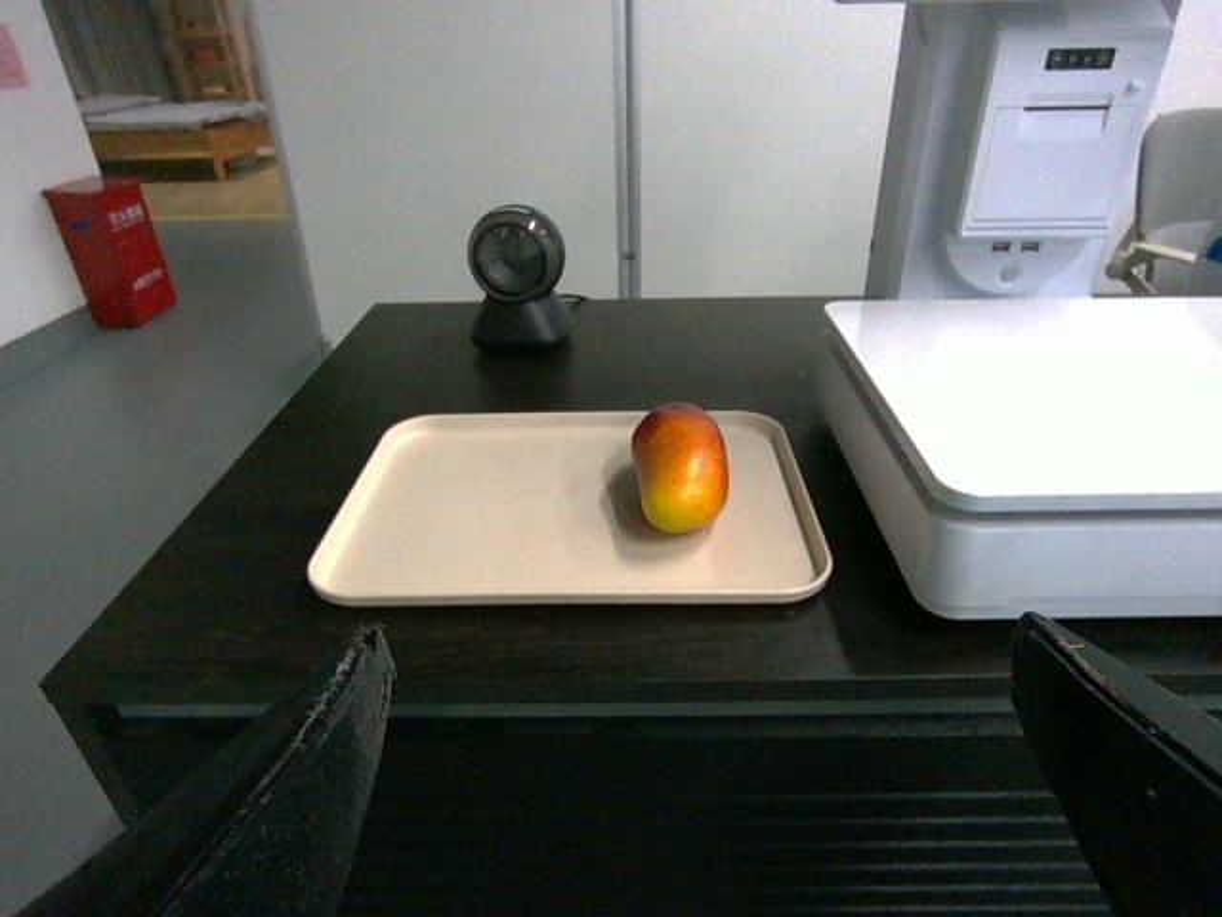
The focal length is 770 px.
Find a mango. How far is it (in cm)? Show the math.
Position in the image: (680, 467)
Opposite edges: (637, 476), (728, 461)
Size in the image = √((728 − 637)² + (476 − 461)²) = 92 px
Physical size ≈ 5.6 cm
Distance = focal length × physical size / size in the image = 770 × 5.6 / 92 = 46.9 cm
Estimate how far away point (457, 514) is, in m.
0.504
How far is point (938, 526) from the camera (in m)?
0.373
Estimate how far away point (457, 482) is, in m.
0.540
